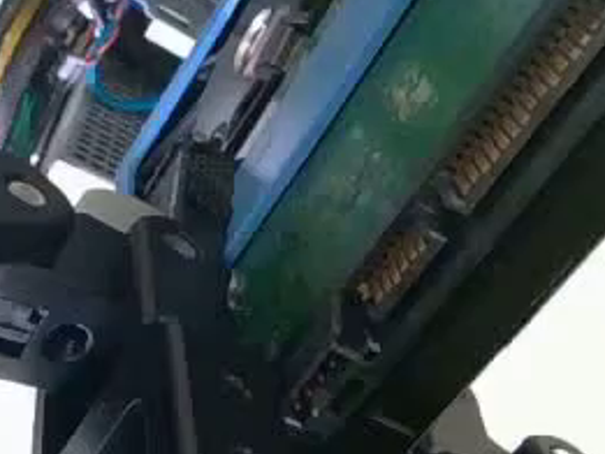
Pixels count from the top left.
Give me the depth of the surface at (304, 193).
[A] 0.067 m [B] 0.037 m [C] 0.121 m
C
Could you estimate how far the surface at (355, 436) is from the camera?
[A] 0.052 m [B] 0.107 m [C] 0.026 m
B
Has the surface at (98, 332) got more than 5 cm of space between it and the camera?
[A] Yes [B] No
A
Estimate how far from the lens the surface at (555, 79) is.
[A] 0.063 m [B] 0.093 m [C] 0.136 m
B
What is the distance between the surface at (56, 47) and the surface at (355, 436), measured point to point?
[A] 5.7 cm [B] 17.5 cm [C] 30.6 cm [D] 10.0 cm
C
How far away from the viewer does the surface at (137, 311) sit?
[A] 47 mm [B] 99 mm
B
